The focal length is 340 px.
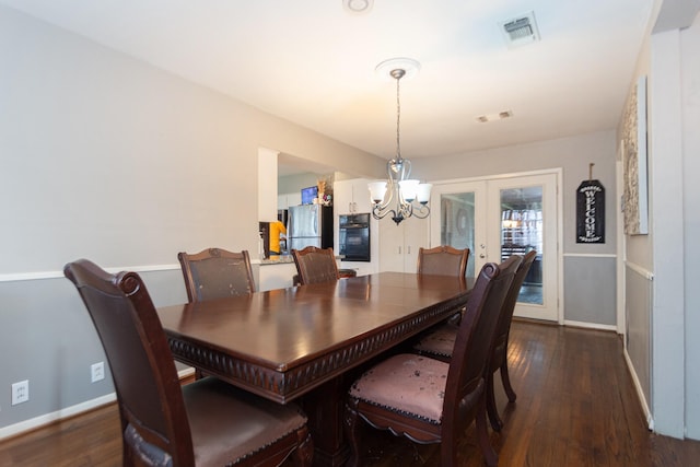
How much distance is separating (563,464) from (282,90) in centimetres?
309

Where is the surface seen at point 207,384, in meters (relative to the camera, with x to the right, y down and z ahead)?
(-0.54, 0.57, 1.29)

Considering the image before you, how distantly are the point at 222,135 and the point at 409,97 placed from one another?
1.68 m

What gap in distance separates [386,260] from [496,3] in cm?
386

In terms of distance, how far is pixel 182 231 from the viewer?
2670 millimetres

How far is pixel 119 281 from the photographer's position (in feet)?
2.32

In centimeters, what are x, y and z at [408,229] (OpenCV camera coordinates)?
(92, -7, 536)

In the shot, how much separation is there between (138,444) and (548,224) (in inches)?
183

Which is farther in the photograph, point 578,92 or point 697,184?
point 578,92

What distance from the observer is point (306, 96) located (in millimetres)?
3041

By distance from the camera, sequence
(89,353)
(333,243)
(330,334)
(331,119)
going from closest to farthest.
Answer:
(330,334), (89,353), (331,119), (333,243)

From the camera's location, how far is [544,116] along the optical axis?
3.53 meters

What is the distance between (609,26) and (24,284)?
3.76 meters

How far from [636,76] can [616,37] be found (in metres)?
0.54

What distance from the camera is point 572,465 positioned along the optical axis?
1.61 metres

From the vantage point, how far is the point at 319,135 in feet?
13.3

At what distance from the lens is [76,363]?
6.98 ft

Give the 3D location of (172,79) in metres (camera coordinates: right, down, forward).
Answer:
(-1.37, -1.19, 2.62)

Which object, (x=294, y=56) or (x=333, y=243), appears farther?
(x=333, y=243)

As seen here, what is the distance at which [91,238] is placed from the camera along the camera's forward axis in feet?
7.17

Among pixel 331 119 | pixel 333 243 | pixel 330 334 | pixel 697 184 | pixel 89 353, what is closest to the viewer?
pixel 330 334

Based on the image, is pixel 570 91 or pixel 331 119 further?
pixel 331 119

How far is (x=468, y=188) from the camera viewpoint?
4.91m
